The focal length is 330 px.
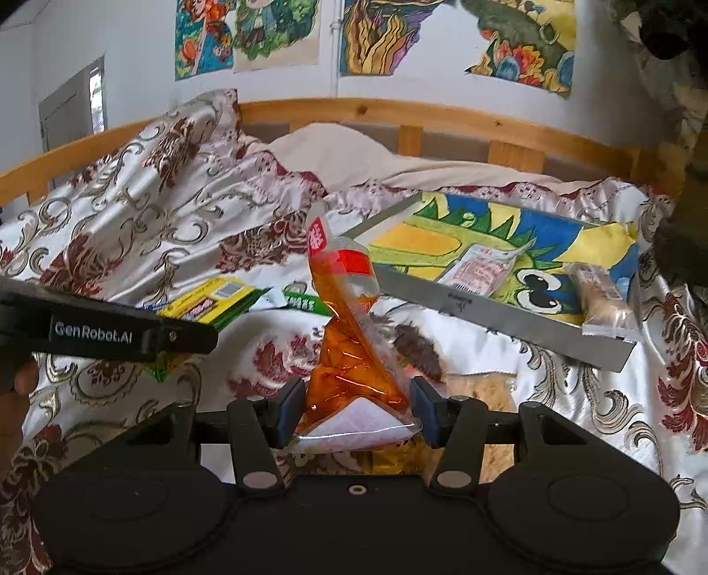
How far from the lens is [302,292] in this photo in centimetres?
37.4

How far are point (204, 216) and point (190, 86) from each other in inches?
26.32

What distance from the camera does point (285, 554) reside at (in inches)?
1.50

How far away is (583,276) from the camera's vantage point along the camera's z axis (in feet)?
0.887

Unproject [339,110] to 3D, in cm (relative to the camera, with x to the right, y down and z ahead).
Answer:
(-4.2, -42.4, 63.1)

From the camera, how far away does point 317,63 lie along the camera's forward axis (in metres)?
0.628

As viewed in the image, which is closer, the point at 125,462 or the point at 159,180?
the point at 125,462

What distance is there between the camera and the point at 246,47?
63.4 centimetres

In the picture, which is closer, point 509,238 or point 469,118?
point 509,238

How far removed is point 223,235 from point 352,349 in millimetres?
388

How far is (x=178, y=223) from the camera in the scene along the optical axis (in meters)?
0.410

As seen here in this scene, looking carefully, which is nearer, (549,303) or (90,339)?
(90,339)

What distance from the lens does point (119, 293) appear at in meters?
0.301

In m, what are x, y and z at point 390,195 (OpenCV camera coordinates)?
(0.055, -0.186, 0.538)

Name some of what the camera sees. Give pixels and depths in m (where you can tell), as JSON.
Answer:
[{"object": "pale printed packet", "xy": [482, 266], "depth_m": 0.354}, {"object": "tray", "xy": [486, 318], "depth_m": 0.281}, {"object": "orange snack pouch", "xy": [349, 345], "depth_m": 0.140}, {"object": "clear-wrapped snack", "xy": [602, 300]}]

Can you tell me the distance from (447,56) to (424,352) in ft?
2.160

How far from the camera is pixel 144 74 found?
742 millimetres

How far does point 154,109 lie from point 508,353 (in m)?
1.205
